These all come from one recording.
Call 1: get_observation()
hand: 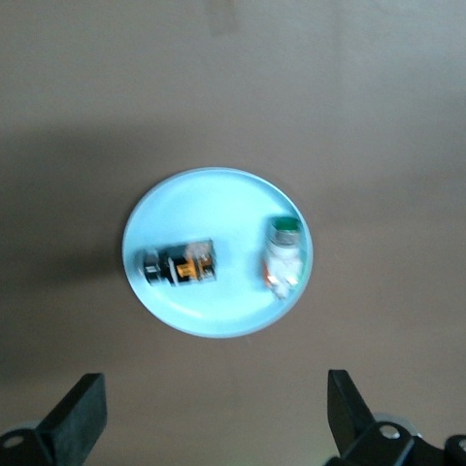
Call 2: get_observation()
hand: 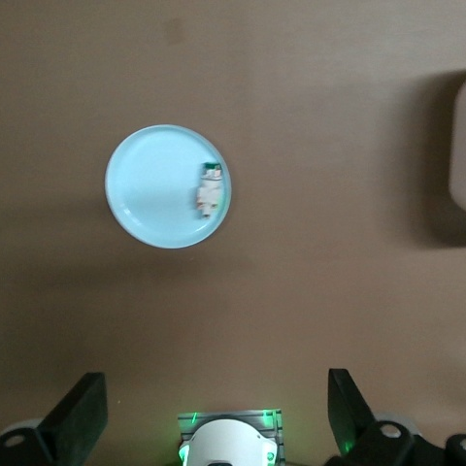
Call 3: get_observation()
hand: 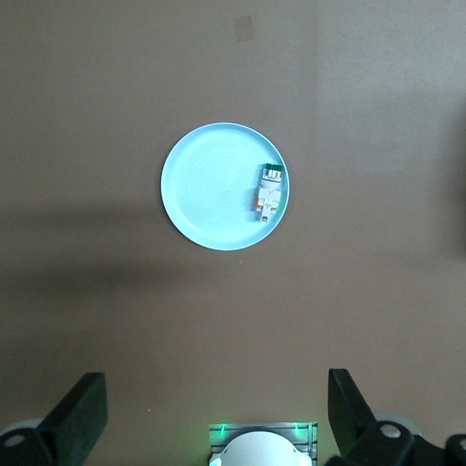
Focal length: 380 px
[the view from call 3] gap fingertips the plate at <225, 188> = 41.4 cm.
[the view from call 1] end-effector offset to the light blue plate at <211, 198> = 2.0 cm to the left, 8.1 cm up and 20.4 cm forward.
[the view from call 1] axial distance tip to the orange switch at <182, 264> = 19.5 cm.
